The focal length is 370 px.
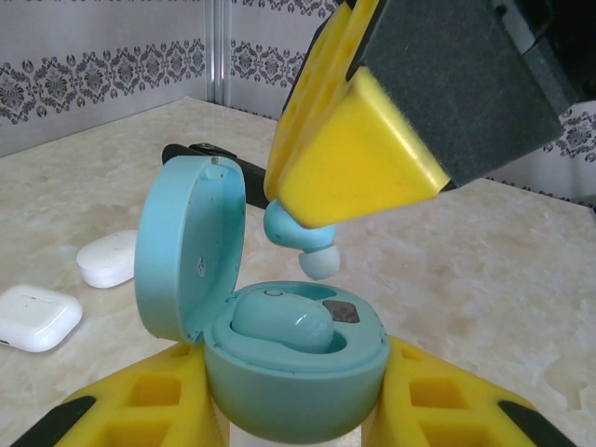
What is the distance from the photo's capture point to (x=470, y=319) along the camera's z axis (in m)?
0.311

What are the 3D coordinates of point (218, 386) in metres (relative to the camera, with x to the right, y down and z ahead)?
(-0.014, 0.030, 0.068)

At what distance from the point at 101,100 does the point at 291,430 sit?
2.023 feet

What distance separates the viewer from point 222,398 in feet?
0.223

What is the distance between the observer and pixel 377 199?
0.088m

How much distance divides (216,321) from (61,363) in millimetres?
224

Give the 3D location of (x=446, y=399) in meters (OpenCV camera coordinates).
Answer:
(0.029, 0.033, 0.069)

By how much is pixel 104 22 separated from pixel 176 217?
59.9 centimetres

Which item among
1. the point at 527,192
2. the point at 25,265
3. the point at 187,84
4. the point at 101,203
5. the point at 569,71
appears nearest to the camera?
the point at 569,71

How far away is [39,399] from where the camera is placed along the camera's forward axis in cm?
21.9

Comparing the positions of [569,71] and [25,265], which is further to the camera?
[25,265]

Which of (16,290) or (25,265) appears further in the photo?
(25,265)

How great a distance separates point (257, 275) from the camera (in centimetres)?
32.9

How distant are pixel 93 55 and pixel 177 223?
1.924 feet

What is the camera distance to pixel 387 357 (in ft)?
0.234

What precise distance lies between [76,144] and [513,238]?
0.576 metres

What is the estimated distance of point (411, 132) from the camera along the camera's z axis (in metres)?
0.078

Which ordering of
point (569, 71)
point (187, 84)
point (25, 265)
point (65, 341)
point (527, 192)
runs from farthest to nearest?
point (187, 84), point (527, 192), point (25, 265), point (65, 341), point (569, 71)

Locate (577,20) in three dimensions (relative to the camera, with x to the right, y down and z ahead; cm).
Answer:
(6.7, -4.8, 8.6)

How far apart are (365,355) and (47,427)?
0.052m

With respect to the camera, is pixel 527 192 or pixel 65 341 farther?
pixel 527 192

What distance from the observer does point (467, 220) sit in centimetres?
44.8

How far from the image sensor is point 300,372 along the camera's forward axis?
62 millimetres
